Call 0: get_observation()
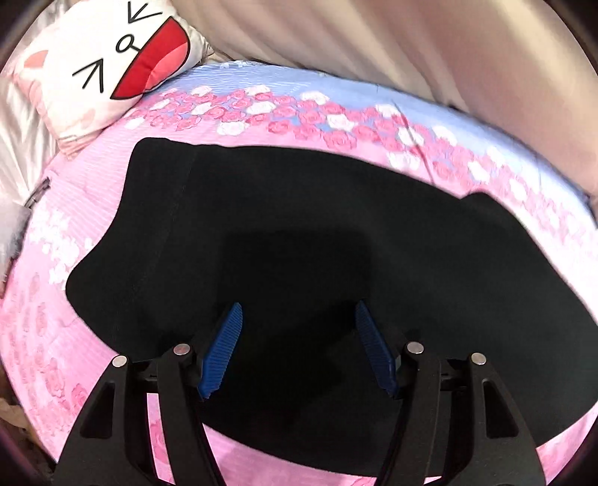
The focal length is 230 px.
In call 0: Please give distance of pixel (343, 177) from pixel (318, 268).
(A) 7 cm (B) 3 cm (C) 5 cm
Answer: A
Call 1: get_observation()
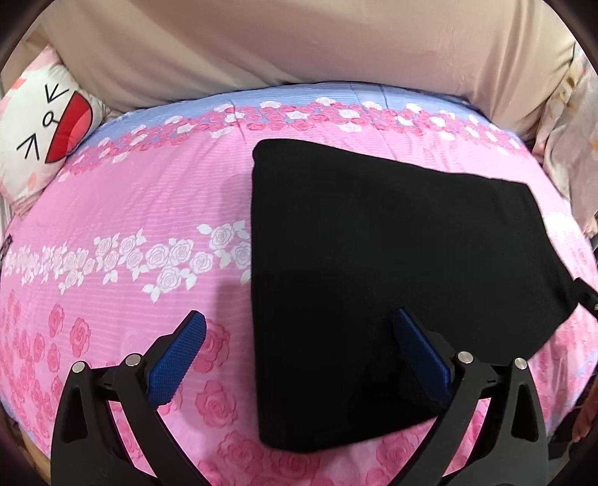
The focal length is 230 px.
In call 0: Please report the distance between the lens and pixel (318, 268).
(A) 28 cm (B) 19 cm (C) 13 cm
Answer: C
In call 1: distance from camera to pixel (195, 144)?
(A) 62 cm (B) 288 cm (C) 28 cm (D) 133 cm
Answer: C
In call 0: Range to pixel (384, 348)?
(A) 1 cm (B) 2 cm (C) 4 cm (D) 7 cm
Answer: D
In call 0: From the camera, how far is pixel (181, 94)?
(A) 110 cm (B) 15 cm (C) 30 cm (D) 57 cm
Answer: C
